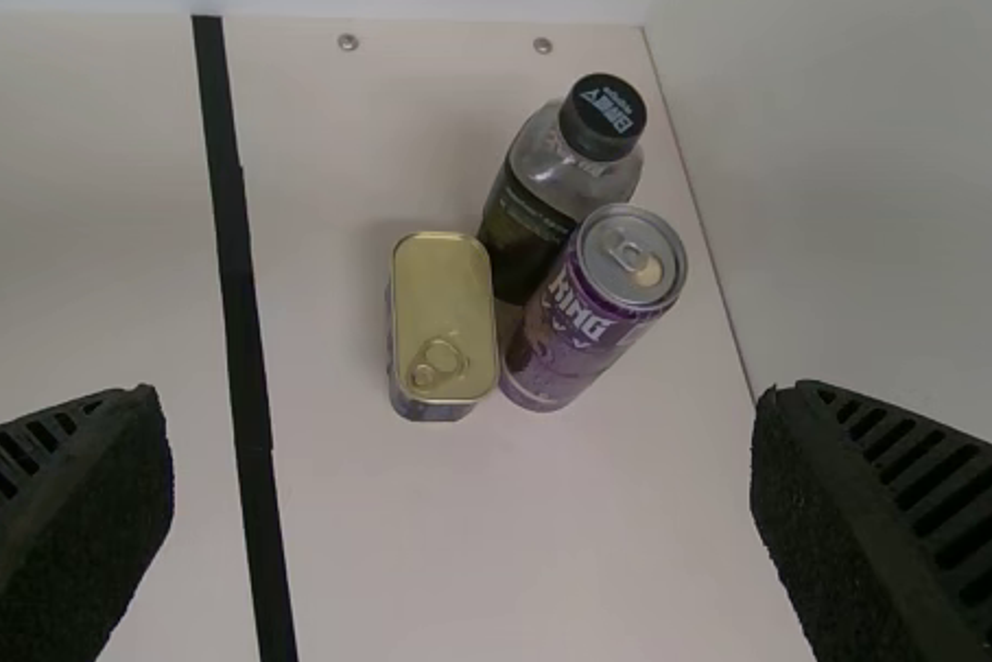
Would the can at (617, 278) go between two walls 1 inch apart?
No
